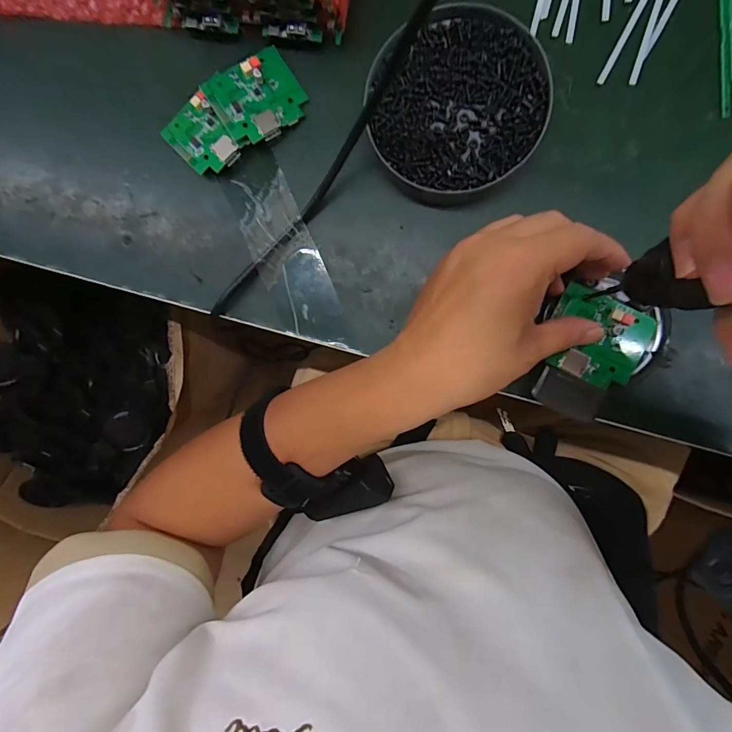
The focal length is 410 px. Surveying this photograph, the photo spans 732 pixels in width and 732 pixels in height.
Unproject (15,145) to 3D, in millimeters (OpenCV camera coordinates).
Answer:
(-263, -166, 309)

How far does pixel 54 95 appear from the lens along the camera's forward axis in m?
0.306

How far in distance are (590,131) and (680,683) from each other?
0.314m

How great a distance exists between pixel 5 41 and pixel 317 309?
0.311 meters

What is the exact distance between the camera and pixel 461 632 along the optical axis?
0.701 ft

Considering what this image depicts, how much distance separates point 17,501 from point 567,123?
0.967m

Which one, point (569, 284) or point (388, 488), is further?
point (388, 488)

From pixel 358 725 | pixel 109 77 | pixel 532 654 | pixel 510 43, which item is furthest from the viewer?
pixel 109 77

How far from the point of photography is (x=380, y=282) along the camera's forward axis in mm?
287

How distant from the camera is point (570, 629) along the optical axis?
0.716 feet

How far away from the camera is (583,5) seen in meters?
0.266

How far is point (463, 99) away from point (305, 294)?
16.2 centimetres

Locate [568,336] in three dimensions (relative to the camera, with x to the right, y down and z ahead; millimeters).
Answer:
(119, -17, 240)

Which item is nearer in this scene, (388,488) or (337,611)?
(337,611)

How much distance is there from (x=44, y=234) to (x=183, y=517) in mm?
243

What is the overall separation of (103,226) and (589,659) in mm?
410

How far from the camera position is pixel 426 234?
0.926 feet

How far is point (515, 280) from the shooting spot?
201mm

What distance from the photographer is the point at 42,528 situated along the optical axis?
0.689 m

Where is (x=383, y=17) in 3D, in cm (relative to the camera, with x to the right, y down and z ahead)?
(1.2, -23.4, 27.6)

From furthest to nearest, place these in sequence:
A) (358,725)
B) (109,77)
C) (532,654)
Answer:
(109,77) > (532,654) > (358,725)

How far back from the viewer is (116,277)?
12.22 inches

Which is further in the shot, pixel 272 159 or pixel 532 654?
pixel 272 159
